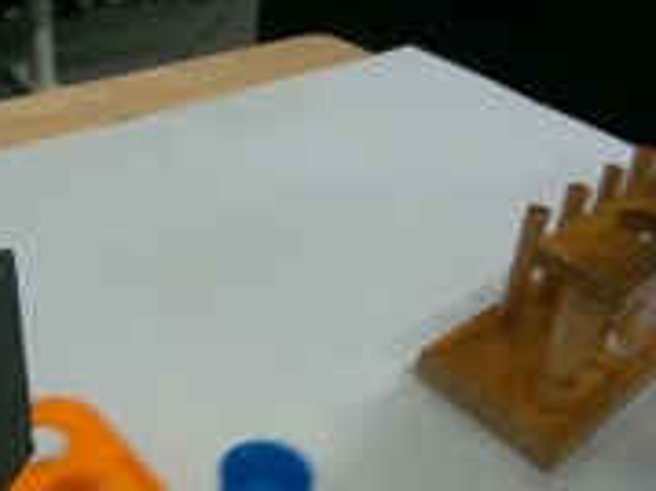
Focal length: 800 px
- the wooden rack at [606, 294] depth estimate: 25.6 centimeters
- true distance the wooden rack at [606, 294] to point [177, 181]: 25.6 centimeters
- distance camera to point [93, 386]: 30.4 centimeters
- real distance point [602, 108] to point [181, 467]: 97.0 centimeters
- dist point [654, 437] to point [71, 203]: 29.4 centimeters
